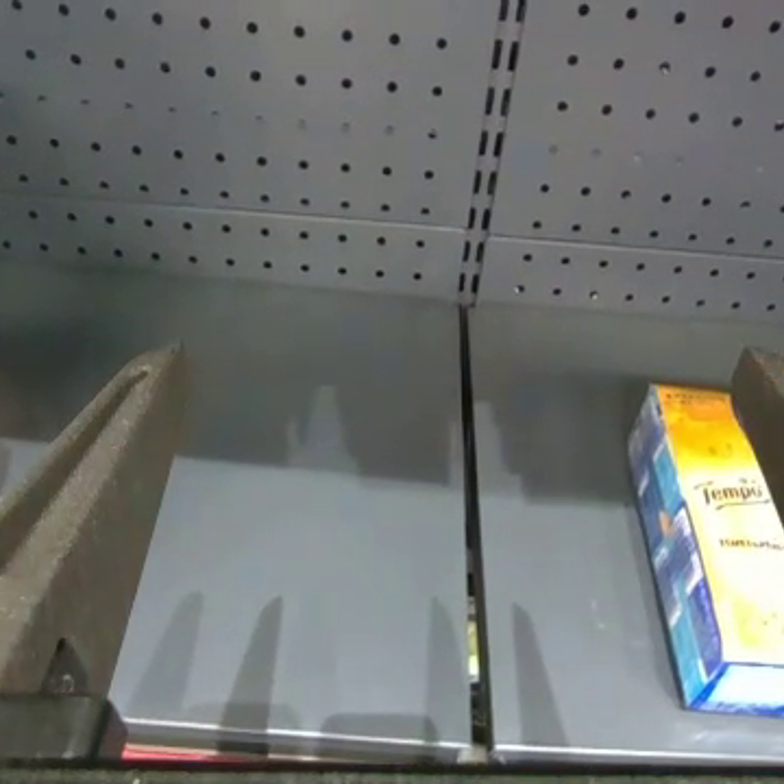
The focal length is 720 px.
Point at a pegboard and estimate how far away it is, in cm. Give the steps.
Pixel: (212, 242)
Opposite edges: (192, 274), (197, 209)
Size in the image = √((197 − 192)² + (274 − 209)²) = 65 px
Actual size ≈ 4.4 cm
Depth = focal length × actual size ÷ size in the image = 720 × 4.4 ÷ 65 = 48.7 cm
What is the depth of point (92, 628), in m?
0.09
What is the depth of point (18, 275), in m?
0.46
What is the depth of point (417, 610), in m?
0.32
